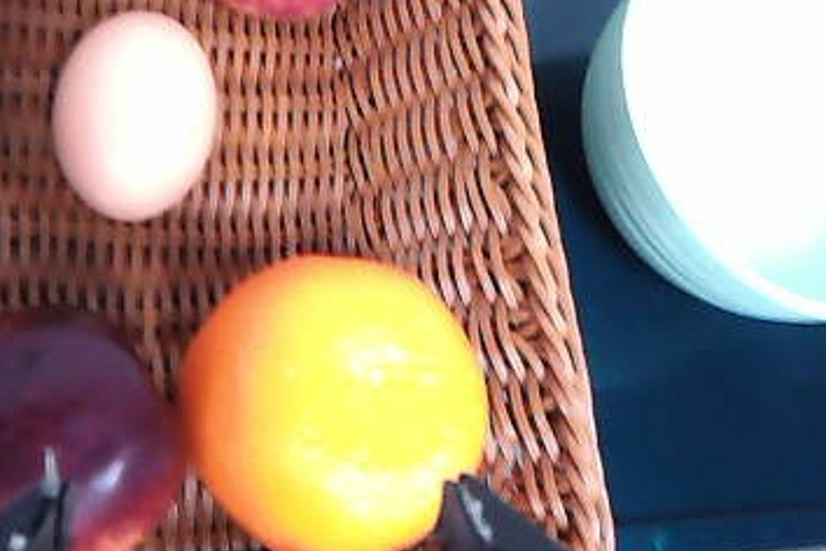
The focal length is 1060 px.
The width of the tan oval egg is 1.6 inches.
Comparing the basket with the tan oval egg, the object at greater depth is the basket.
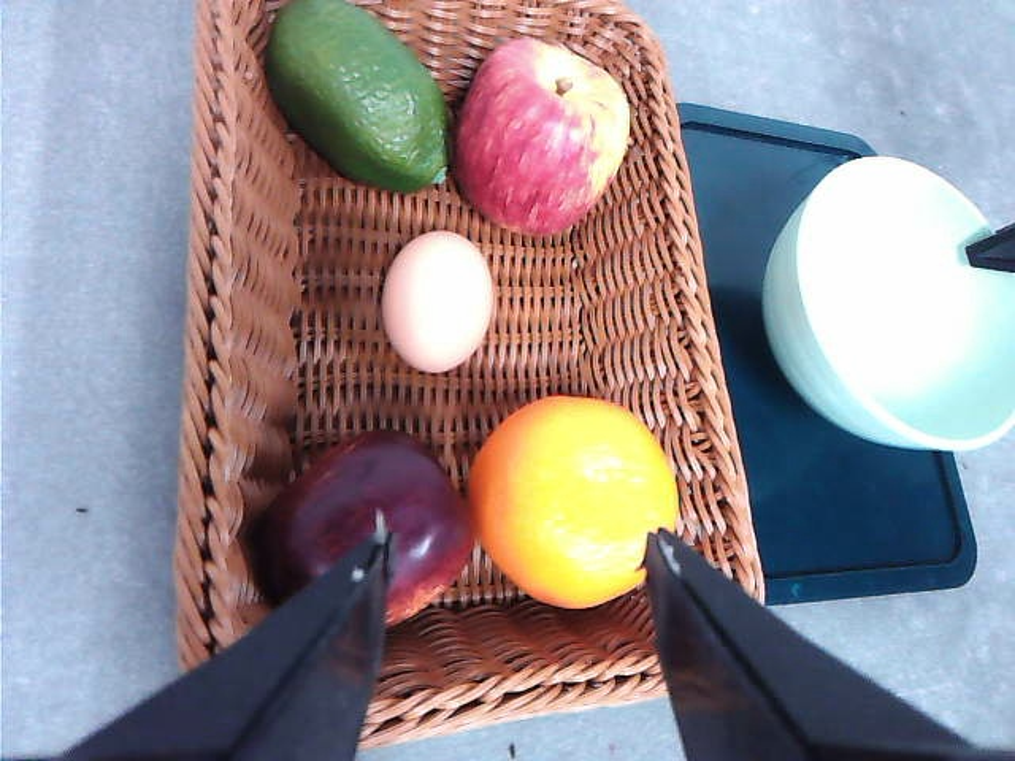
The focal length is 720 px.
The width of the red-yellow apple at (544,122) is 2.6 inches.
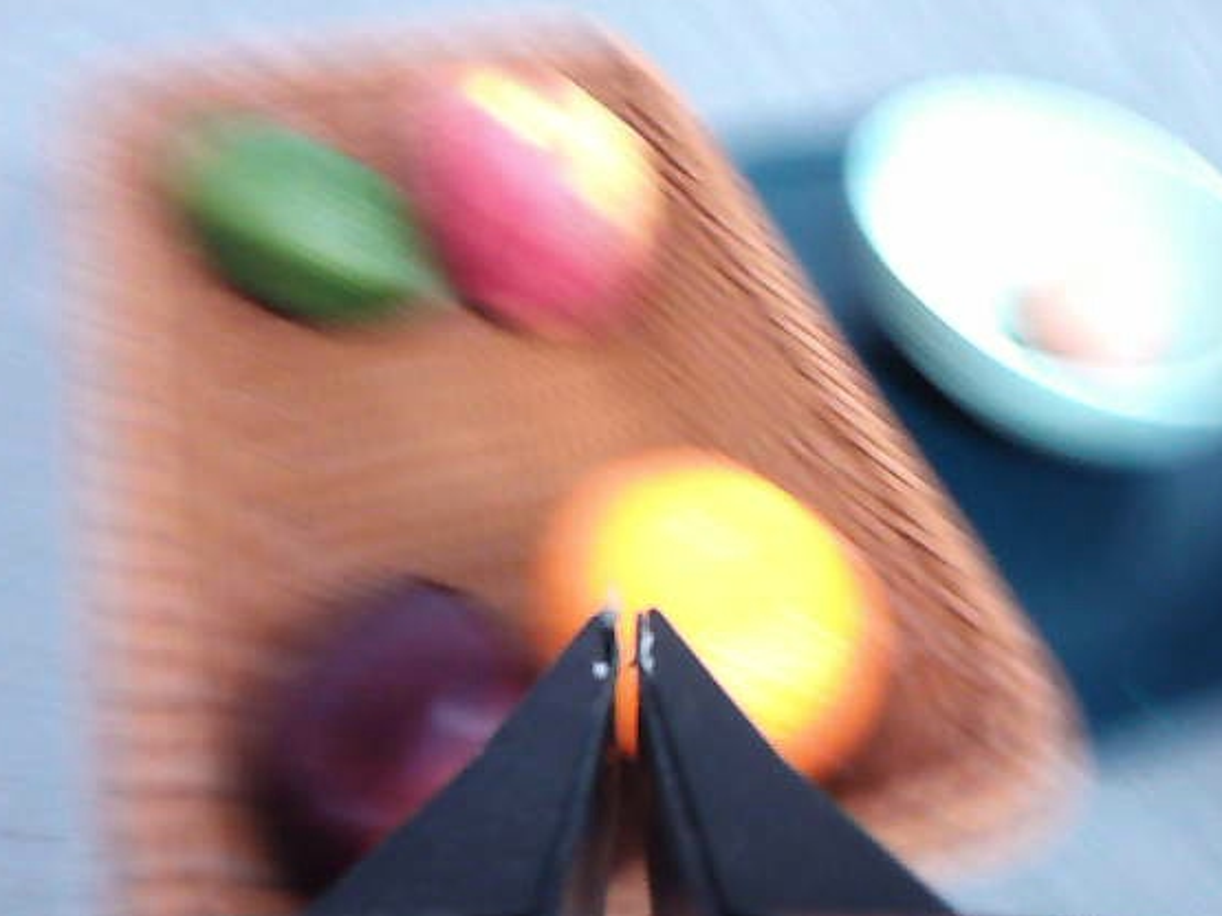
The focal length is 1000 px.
The width of the green fruit is 2.2 inches.
